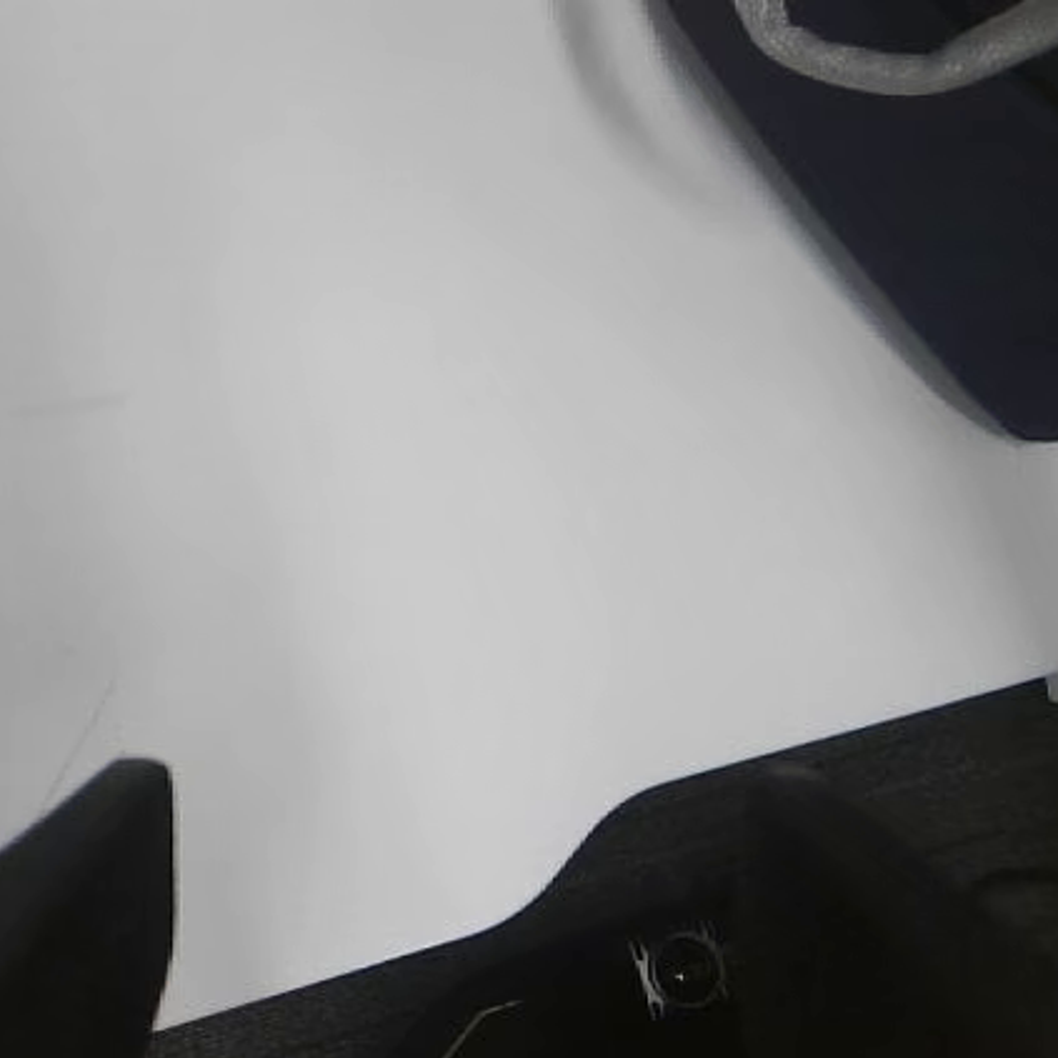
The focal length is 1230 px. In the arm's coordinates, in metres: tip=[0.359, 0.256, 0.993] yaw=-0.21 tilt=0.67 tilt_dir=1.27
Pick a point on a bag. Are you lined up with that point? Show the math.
Bag: pixel (996, 226)
Going straight down, the gripper lands at: (391, 931)
Error right in the picture ~ 0.172 m
Error up in the picture ~ 0.202 m
Picture right, in the arm's axes = (cos(yaw), sin(yaw)) = (cos(-0.21), sin(-0.21)) = (0.978, -0.208)
Picture up, in the arm's axes = (-sin(yaw), cos(yaw)) = (0.208, 0.978)
Move = error right * picture right + error up * picture up = 0.172 * (0.978, -0.208) + 0.202 * (0.208, 0.978) = (0.210, 0.162) m
Target = tip + move = (0.359, 0.256) + (0.210, 0.162) = (0.569, 0.418) m
Distance to move = sqrt(0.210**2 + 0.162**2) = 0.265 m
Lined up (within 0.02 m)? 0.265 >= 0.02, so no
